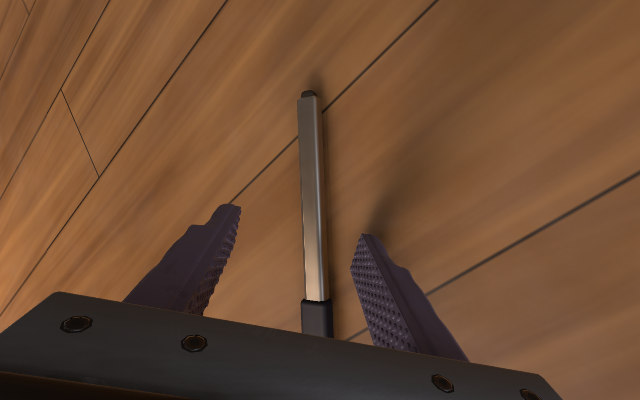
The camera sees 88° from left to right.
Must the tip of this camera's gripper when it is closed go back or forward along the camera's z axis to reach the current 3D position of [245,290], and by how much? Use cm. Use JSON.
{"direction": "forward", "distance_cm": 5.3}

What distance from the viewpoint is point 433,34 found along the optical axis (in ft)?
0.568

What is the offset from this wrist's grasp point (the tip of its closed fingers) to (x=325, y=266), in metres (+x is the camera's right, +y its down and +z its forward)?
(0.016, 0.018, 0.015)

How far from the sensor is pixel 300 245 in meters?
0.214

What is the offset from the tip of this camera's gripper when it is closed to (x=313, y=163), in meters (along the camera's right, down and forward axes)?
(0.008, -0.043, 0.013)

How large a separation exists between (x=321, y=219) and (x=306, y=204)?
1.3 cm

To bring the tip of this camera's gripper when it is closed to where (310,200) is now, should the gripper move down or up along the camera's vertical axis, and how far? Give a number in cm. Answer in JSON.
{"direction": "up", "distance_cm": 2.2}

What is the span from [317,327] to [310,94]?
0.453 ft

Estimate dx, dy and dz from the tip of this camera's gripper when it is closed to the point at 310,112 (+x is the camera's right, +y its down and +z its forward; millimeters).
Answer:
(7, -74, 14)

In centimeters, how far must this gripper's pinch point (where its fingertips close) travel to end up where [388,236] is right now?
5.1

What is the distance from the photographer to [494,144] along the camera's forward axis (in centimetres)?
16.0

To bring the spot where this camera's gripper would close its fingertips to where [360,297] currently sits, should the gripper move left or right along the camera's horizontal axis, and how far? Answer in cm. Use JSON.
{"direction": "right", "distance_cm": 3.2}

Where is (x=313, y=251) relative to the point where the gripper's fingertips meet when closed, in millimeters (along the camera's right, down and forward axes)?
(8, 9, 14)

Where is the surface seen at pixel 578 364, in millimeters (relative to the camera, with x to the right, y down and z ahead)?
(113, 72, 146)

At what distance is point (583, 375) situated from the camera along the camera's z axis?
0.476 feet

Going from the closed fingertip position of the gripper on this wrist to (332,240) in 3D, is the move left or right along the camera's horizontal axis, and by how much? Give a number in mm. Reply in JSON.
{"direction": "right", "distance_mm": 20}

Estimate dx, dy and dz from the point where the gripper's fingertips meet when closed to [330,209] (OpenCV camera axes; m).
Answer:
(0.019, -0.016, 0.019)

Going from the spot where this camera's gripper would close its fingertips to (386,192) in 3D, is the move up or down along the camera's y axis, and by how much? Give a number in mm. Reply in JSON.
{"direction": "up", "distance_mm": 26}

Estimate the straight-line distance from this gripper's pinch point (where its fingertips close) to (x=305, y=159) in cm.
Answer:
4.9
